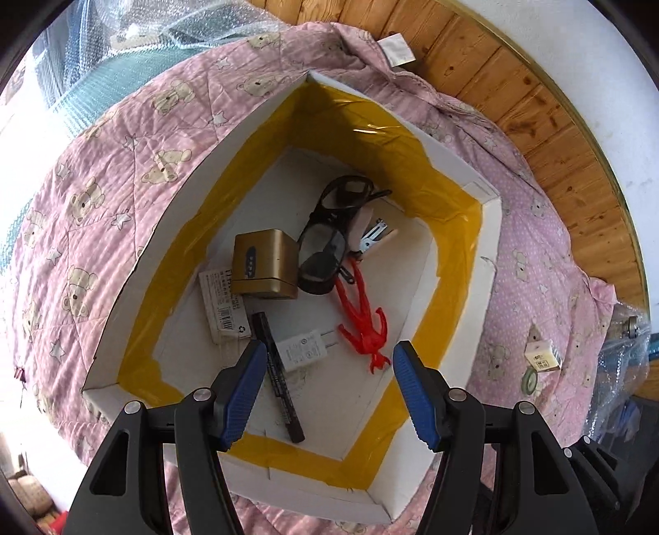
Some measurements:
- closest to lens, the white box seen at (490, 264) or the flat labelled packet seen at (223, 305): the white box
- the spot at (372, 459) z distance from camera: 7.1 in
- dist the white box seen at (490, 264) to the spot at (372, 459): 7.7 in
- sensor-to-spot at (229, 418) distance: 2.6 in
- more distant: the spot at (159, 314) or the spot at (185, 146): the spot at (185, 146)
- distance from camera to the spot at (401, 263): 11.2 in
